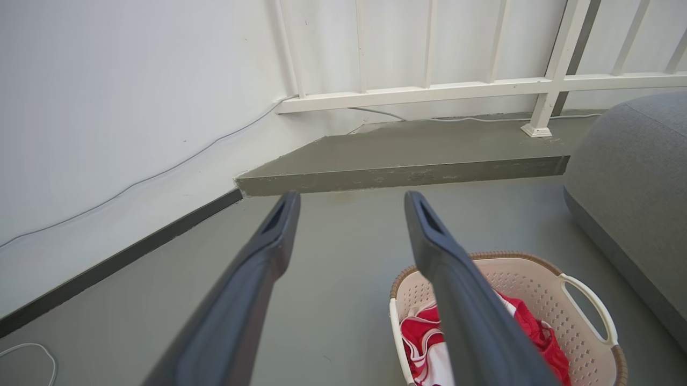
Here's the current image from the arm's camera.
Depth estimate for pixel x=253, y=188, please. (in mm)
848 mm

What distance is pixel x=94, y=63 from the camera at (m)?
0.49 m

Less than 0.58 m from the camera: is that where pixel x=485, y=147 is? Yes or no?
no

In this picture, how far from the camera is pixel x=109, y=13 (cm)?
47 cm

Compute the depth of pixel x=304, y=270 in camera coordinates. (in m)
0.63 m

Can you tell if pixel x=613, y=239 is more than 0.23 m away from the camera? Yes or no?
yes

